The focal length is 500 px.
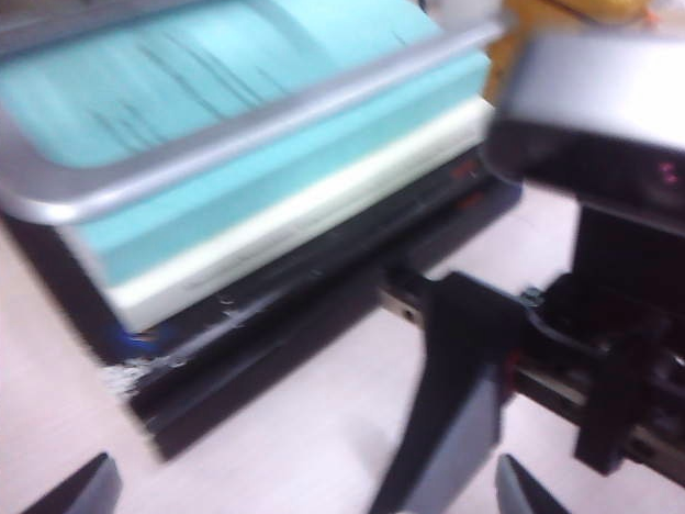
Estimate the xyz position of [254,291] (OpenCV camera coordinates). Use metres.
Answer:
(-0.043, 0.017, 0.244)

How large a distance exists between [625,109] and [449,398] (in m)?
0.087

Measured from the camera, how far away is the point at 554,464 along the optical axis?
25.2 centimetres

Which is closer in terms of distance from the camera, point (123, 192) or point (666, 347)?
point (666, 347)

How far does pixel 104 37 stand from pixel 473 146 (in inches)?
8.91

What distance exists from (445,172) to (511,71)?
217 millimetres

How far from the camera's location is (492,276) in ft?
1.079

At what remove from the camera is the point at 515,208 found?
14.70 inches

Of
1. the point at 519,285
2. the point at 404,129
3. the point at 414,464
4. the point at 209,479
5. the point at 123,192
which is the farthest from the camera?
the point at 519,285

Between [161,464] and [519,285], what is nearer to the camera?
[161,464]

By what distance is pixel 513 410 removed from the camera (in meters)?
0.268

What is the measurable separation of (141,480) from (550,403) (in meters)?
0.183

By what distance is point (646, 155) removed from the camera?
8.4cm

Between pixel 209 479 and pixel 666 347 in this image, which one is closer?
pixel 666 347

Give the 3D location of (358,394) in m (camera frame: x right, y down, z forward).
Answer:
(0.009, 0.074, 0.266)

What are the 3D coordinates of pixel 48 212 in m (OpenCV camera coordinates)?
(-0.112, -0.017, 0.193)

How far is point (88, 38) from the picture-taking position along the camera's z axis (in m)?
0.275

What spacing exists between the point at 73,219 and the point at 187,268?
0.048 m

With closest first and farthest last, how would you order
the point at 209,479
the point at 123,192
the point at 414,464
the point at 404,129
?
the point at 414,464 → the point at 123,192 → the point at 209,479 → the point at 404,129

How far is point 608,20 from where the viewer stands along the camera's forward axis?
0.299 metres

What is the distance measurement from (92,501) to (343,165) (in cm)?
20.7

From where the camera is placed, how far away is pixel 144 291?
213mm

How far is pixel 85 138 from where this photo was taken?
0.738 ft
